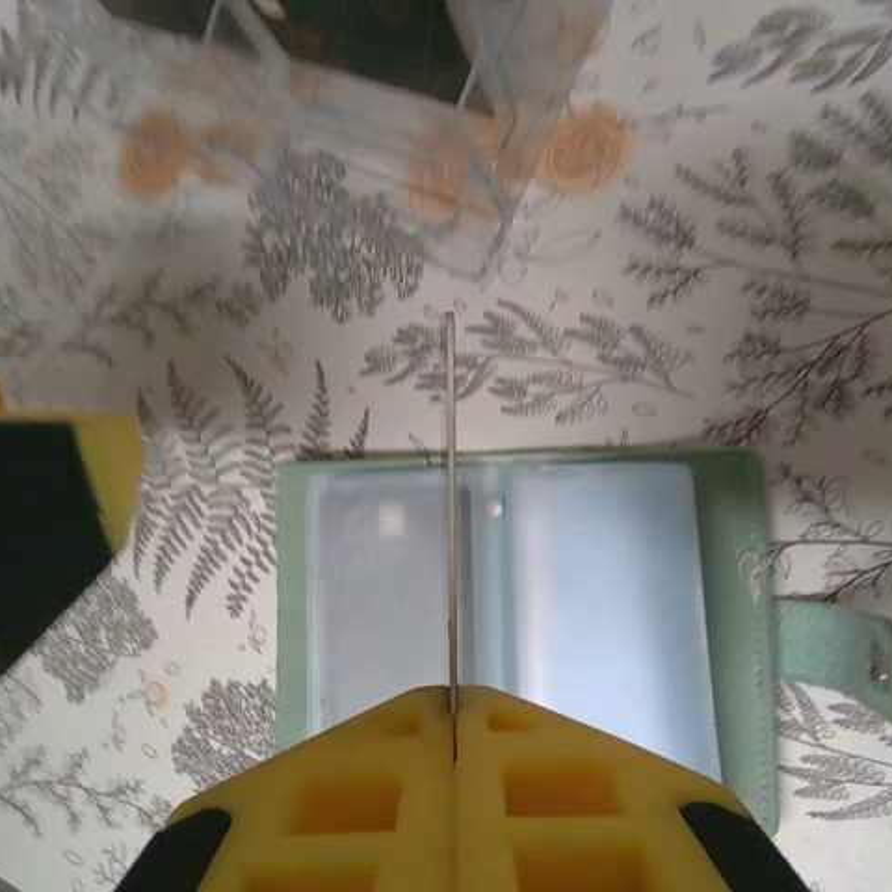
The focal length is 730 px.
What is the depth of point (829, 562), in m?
0.192
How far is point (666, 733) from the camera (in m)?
0.205
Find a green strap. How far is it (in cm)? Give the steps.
Position in the image: (840, 649)
Edge pixels: (832, 687), (857, 610)
Size in pixels = sqrt((857 - 832)**2 + (687 - 610)**2) = 81 px
Real size ~ 2.1 cm
Distance from the camera = focal length * real size / size in pixels = 730 * 2.1 / 81 = 18.9 cm
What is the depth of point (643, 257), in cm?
21.8
